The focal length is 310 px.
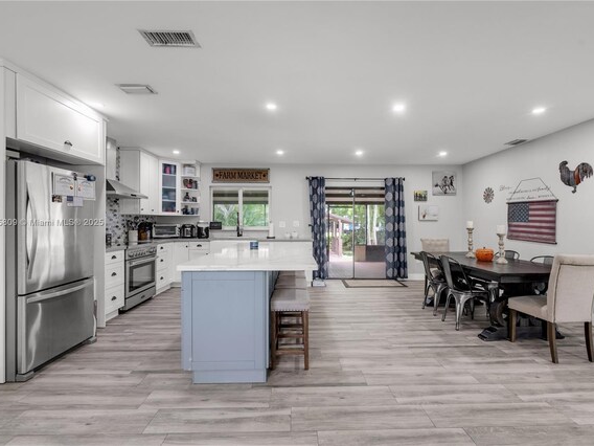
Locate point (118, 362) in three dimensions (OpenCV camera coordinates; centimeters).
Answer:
(-159, 125, 280)

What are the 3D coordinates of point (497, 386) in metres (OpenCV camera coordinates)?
(1.54, 1.25, 2.32)

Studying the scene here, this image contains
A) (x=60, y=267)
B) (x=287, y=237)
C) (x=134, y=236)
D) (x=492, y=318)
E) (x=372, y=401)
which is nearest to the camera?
(x=372, y=401)

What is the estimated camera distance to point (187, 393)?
2306mm

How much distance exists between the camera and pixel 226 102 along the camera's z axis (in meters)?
3.27

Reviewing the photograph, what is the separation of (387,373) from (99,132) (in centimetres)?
391

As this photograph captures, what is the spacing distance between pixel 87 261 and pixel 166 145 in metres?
2.60

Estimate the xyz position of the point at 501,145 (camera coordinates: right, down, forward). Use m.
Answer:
(3.35, -1.27, 4.96)

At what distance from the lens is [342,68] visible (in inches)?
99.2

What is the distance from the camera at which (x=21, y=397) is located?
89.6 inches

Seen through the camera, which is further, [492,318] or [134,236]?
[134,236]

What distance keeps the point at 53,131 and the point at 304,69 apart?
2377 millimetres

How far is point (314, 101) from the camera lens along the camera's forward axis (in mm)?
3197

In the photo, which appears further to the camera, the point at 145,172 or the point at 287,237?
the point at 287,237

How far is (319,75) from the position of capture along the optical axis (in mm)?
2642

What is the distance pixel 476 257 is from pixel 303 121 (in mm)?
2833

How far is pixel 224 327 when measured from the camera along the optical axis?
2413 mm

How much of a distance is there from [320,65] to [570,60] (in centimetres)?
194

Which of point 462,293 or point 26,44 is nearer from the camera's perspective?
point 26,44

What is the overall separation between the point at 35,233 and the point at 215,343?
5.69ft

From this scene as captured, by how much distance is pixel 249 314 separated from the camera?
2.41 metres

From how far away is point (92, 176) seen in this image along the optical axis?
3.24 metres

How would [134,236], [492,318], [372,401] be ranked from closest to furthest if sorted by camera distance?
[372,401]
[492,318]
[134,236]
